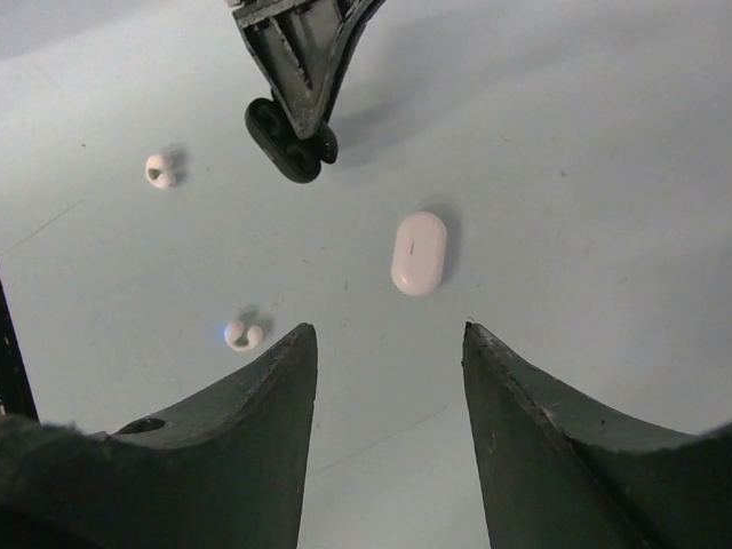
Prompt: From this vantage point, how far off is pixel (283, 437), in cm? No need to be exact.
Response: Depth: 10 cm.

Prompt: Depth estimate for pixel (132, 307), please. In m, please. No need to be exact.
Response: Roughly 0.38 m.

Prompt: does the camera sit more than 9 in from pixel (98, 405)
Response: Yes

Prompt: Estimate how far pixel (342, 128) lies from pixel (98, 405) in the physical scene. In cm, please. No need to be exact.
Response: About 29 cm apart.

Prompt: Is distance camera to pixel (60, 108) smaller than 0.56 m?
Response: Yes

